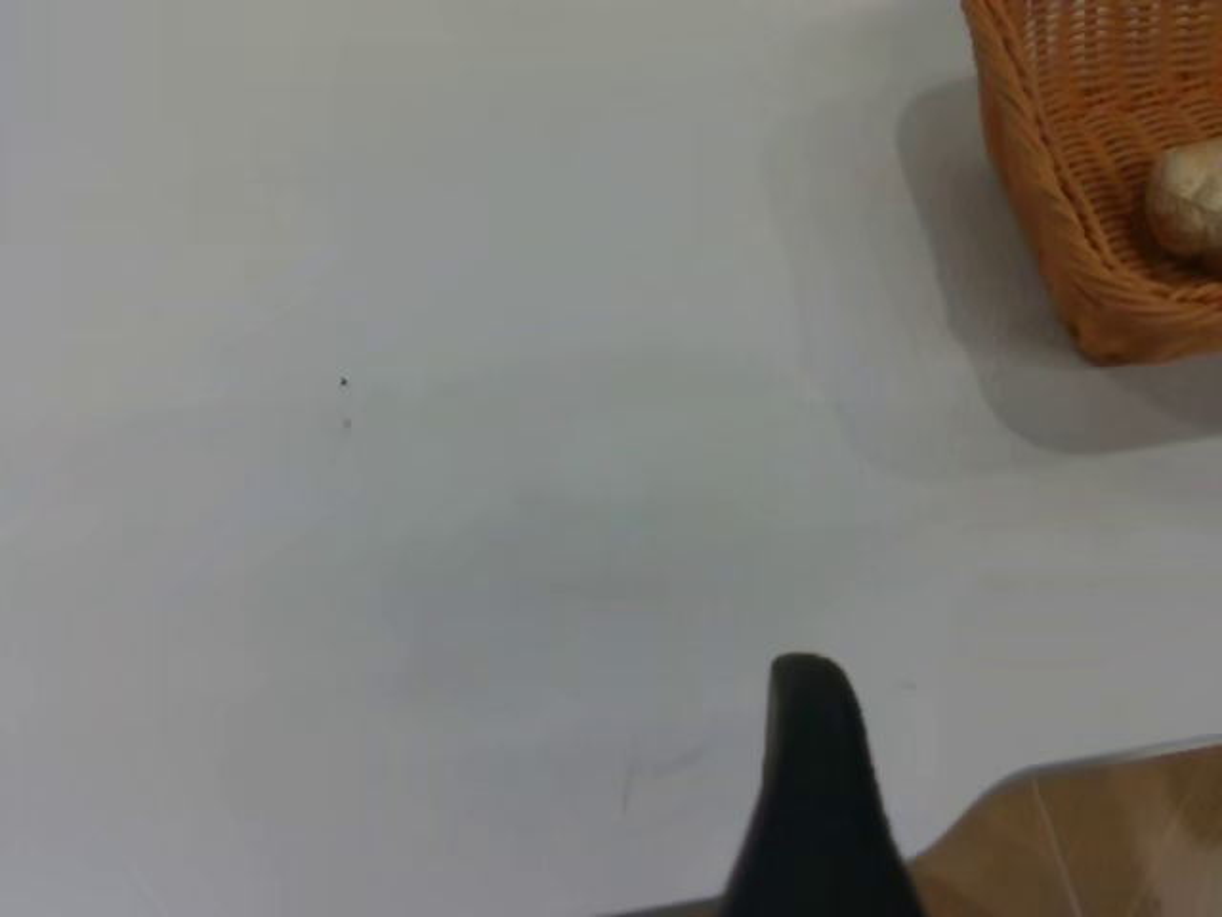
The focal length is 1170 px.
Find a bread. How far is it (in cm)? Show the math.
Pixel: (1188, 197)
Opposite edges: (1182, 148), (1182, 258)
Apparent span = 258 - 148 = 110 px
True span: about 4.4 cm
Depth = focal length * true span / apparent span = 1170 * 4.4 / 110 = 46.8 cm
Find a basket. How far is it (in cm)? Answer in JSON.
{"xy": [1096, 285], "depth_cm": 40.4}
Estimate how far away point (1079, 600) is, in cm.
44.1
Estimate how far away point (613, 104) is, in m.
0.57
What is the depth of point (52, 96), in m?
0.58
